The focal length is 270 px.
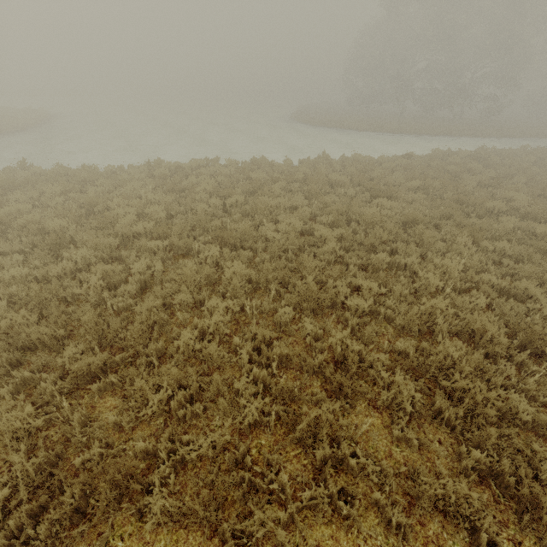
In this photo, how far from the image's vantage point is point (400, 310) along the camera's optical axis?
5.38 m

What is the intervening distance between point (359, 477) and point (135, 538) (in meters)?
2.46

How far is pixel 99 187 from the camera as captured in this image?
407 inches

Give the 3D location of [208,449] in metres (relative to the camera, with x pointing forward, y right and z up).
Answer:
(3.30, -0.79, -2.13)

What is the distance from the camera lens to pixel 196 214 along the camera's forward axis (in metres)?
9.25

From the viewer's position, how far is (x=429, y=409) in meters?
4.07

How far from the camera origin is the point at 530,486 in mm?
3098

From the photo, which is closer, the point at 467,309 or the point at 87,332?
the point at 87,332

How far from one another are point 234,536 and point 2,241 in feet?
27.8

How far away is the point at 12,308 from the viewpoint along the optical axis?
5.47 m

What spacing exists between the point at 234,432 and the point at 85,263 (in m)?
5.42

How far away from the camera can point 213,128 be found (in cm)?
2816

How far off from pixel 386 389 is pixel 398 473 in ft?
3.83

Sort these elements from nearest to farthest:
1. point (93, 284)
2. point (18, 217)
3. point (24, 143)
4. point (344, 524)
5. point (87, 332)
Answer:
point (344, 524)
point (87, 332)
point (93, 284)
point (18, 217)
point (24, 143)

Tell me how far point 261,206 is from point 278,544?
776cm

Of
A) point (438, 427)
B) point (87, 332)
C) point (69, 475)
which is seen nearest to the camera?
point (69, 475)

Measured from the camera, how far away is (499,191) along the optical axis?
1175 cm

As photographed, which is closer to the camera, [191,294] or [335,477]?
[335,477]

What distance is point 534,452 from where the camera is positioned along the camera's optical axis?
10.9ft

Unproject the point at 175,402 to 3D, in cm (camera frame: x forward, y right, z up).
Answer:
(370, -132, -174)

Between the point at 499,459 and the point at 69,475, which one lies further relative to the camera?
the point at 499,459

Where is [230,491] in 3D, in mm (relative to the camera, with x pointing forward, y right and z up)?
(3186, -503, -2543)
